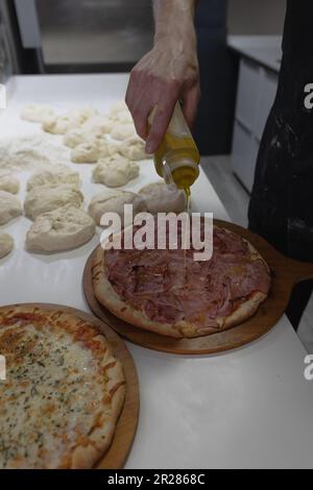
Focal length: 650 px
Prompt: How long do you think the dough ball at (61, 230) is? Tell me briefly.
Response: 126 millimeters end to end.

Prompt: Am I right that the olive oil bottle is wider than 50 millimeters? True or false?
Response: true

Prompt: How far away does the olive oil bottle sit from the point where this was shot? Tell me briefly.
Response: 993 millimeters, roughly.

